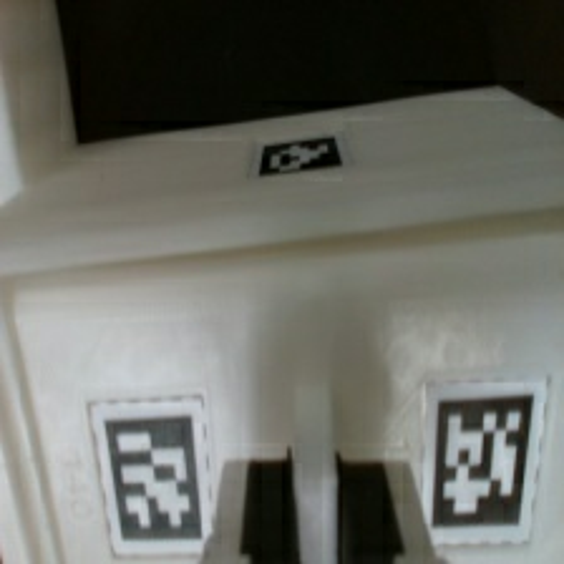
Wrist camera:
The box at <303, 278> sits 8.1 cm from the camera.
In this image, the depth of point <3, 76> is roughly 10.1 cm.
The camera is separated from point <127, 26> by 12.4 cm.
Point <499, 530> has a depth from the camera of 9.2 cm.
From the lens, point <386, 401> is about 8.6 cm away.
